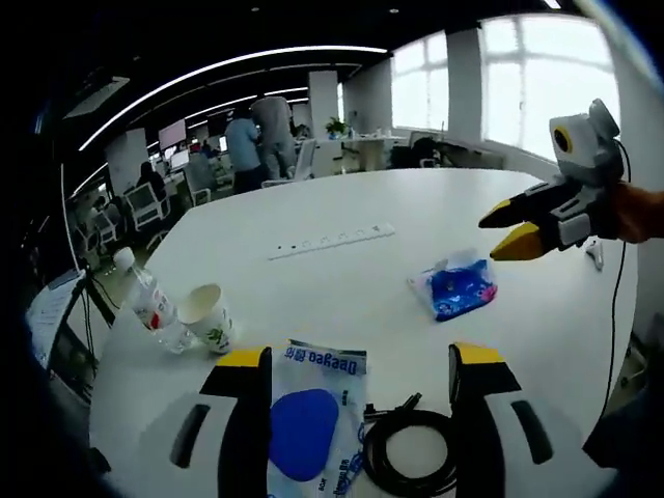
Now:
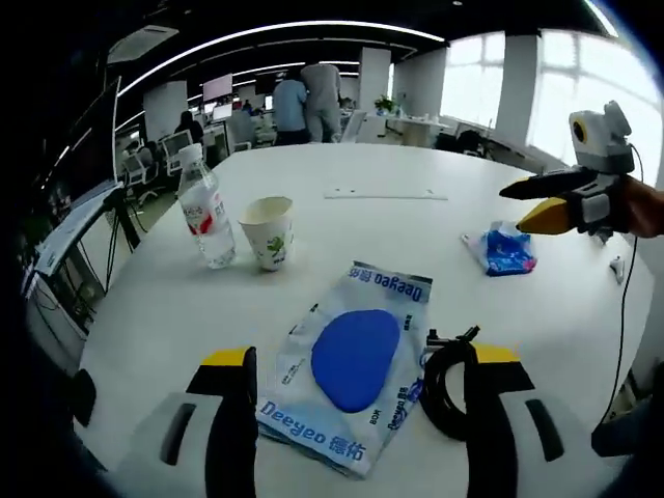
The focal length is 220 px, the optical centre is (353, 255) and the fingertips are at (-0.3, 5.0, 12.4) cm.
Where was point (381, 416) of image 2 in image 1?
[327, 484]
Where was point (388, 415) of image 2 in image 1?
[333, 483]
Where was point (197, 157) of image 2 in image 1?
[130, 260]
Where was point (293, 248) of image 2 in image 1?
[234, 331]
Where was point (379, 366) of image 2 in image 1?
[321, 441]
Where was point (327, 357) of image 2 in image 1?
[276, 435]
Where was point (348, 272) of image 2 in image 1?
[284, 352]
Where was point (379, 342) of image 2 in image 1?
[318, 420]
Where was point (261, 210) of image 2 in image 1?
[196, 303]
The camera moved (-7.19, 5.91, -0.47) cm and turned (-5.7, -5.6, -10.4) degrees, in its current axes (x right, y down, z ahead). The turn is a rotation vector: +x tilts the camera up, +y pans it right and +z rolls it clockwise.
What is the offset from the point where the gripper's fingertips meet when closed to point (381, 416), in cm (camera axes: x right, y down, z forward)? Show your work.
Match in image 1: (327, 484)
Lens distortion: too large to triangulate
Depth: about 14.9 cm
Right of the camera: about 2.4 cm
Down from the camera: about 13.6 cm
Offset = (right, down, depth) - fingertips = (2.4, 13.6, 14.9) - (-0.3, 5.0, 12.4) = (2.7, 8.6, 2.5) cm
Between the fingers? no
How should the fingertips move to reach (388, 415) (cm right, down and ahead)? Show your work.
Match in image 1: (333, 483)
Lens distortion: too large to triangulate
Depth: about 14.9 cm
Right of the camera: about 3.0 cm
Down from the camera: about 13.6 cm
Offset = (right, down, depth) - fingertips = (3.0, 13.6, 14.9) - (-0.3, 5.0, 12.4) = (3.3, 8.6, 2.5) cm
Between the fingers? no
